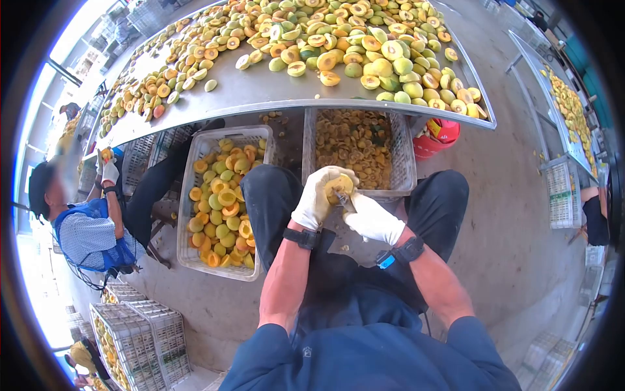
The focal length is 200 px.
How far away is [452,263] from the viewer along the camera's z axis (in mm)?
766

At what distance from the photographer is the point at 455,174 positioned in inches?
14.89

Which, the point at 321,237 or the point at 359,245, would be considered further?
the point at 359,245

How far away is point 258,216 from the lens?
0.389 m

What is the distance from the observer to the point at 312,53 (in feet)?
1.664

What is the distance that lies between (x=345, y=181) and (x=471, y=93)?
535 millimetres

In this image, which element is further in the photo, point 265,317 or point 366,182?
point 366,182

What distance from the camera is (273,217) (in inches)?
15.08

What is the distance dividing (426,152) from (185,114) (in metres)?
0.938

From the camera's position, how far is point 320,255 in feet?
1.416

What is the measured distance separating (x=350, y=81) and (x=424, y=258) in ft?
1.674

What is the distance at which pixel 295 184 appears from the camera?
1.466 feet

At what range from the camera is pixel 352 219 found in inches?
15.09

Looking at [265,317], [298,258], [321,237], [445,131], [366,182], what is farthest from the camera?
[366,182]

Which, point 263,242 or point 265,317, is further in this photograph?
point 263,242

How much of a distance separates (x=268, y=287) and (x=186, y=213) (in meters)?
0.518

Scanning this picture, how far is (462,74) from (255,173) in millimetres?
772

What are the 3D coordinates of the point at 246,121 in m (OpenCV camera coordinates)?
(-0.391, -0.431, 0.964)

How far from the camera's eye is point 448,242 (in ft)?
1.203

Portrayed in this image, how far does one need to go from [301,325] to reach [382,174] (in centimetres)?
63.3

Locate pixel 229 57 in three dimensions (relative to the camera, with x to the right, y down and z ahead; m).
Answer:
(-0.360, -0.580, 0.589)

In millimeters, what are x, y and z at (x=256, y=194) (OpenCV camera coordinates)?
(-125, -14, 383)

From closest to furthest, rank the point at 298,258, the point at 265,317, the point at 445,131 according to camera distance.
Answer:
the point at 265,317, the point at 298,258, the point at 445,131
